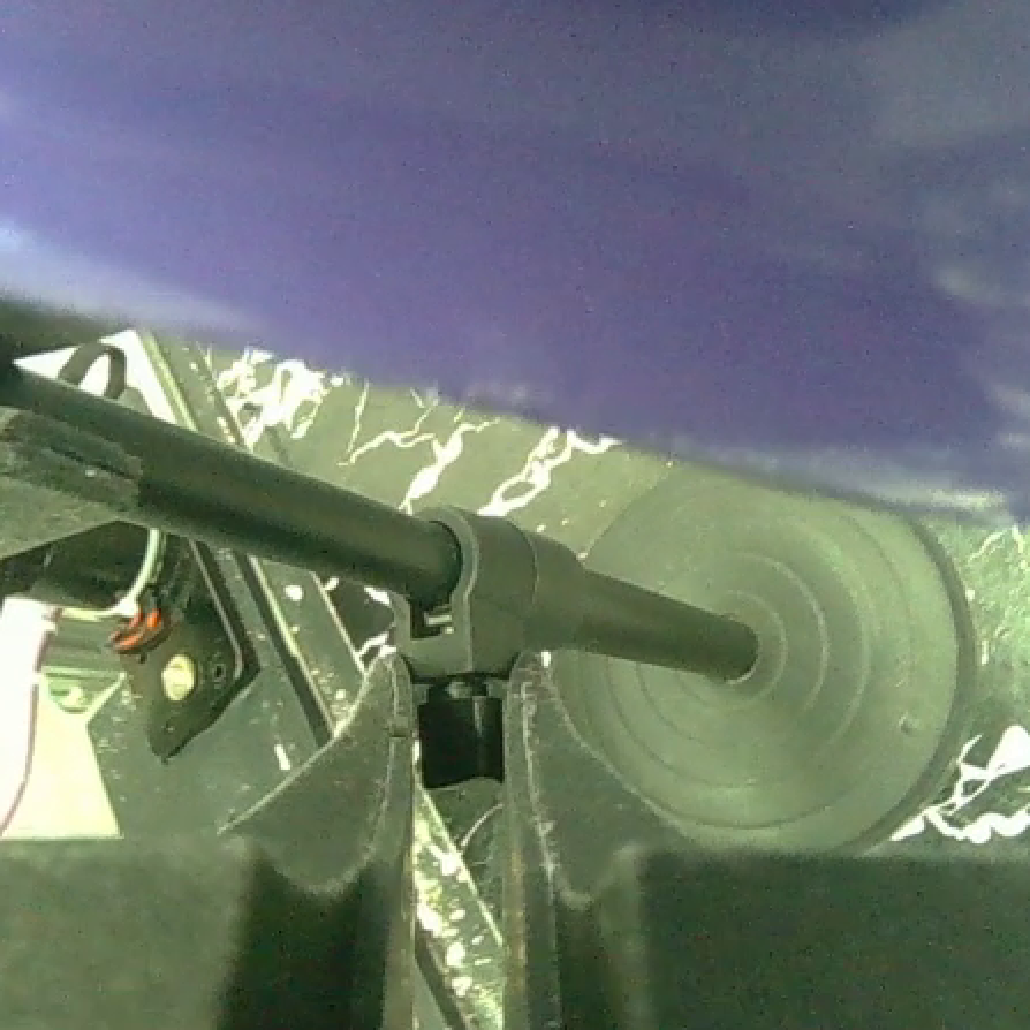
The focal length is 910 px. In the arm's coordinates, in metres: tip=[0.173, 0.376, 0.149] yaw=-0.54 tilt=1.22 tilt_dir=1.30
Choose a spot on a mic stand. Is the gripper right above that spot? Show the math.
Mic stand: at (293, 519)
Where the gripper would land: (466, 682)
Error right in the image ≈ 0.010 m (as if seen from straight overhead; perspective puts the point's pixel left of the landing spot)
Error up in the image ≈ 0.013 m
Image right, in the arm's axes = (cos(yaw), sin(yaw)) = (cos(-0.54), sin(-0.54)) = (0.858, -0.514)
Image up, in the arm's axes = (-sin(yaw), cos(yaw)) = (0.514, 0.858)
Move = error right × image right + error up × image up = 0.010 × (0.858, -0.514) + 0.013 × (0.514, 0.858) = (0.015, 0.006) m
Target = tip + move = (0.173, 0.376) + (0.015, 0.006) = (0.188, 0.382) m
Distance to move = √(0.015² + 0.006²) = 0.016 m
Lined up (within 0.02 m)? 0.016 < 0.02, so yes
